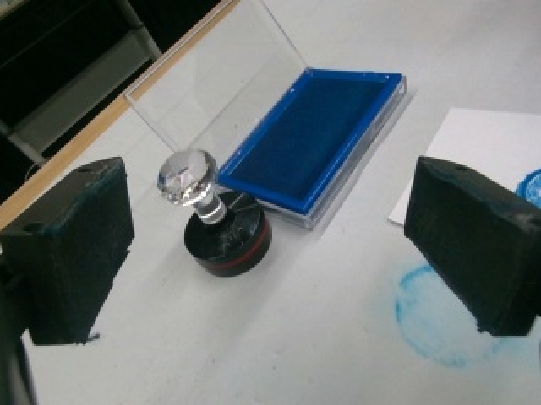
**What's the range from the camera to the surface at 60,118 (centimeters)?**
154.1 centimeters.

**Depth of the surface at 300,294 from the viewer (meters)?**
0.202 meters.

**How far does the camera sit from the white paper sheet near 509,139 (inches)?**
8.7 inches.

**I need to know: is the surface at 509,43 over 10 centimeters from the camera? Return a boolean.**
True

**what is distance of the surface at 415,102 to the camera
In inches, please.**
10.6 inches.

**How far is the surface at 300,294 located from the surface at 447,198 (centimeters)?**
12.7 centimeters.

